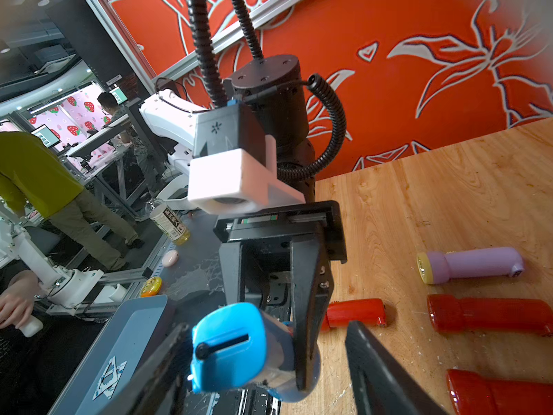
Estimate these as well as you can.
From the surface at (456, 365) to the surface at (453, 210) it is 26.4 cm.
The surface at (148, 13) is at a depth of 54.8 cm.
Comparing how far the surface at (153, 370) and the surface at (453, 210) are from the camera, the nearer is the surface at (153, 370).
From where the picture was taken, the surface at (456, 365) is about 31.3 cm away.
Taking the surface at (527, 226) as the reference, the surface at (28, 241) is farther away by 33.8 cm.
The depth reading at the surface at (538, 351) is 29.3 cm.
